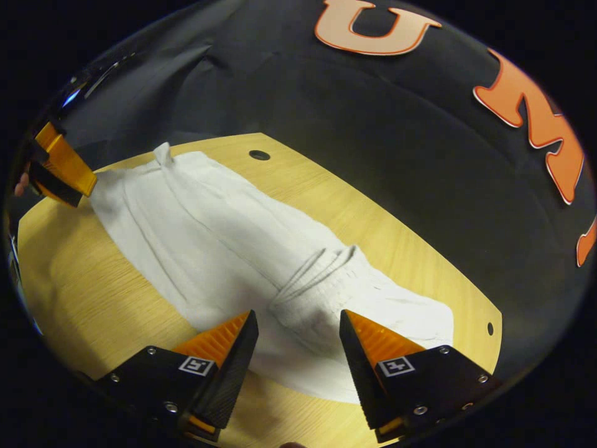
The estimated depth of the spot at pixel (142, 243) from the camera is 189 mm.
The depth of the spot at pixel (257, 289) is 205 mm.
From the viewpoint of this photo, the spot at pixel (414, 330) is 219 mm away.
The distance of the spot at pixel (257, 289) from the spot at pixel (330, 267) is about 95 mm.
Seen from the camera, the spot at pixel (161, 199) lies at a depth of 250 mm.
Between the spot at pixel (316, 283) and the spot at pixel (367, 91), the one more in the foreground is the spot at pixel (316, 283).
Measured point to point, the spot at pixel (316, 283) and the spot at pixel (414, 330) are 182 mm apart.
